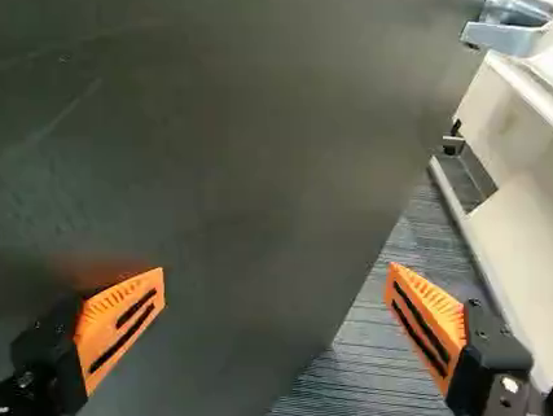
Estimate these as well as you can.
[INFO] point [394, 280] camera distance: 0.6 ft
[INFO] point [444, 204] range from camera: 5.3 ft
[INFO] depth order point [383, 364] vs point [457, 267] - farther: Point [457, 267]
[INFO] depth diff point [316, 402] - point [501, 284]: -0.9 ft
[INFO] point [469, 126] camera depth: 6.1 ft
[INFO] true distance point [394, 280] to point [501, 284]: 4.4 ft
